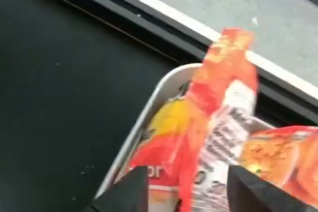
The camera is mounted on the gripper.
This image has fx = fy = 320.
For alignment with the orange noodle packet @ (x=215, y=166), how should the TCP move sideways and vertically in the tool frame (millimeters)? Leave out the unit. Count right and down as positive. +6, -8
